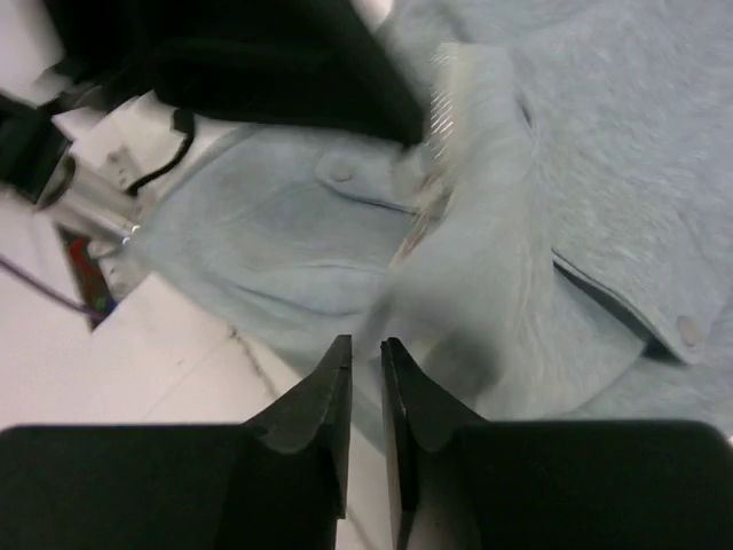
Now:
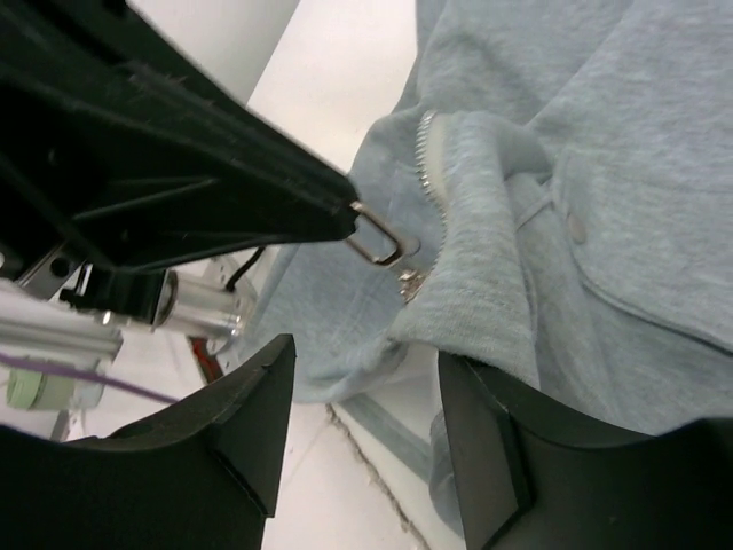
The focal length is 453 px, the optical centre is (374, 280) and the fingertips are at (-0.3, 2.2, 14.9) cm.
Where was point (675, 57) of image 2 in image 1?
[627, 56]
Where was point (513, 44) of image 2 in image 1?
[476, 19]
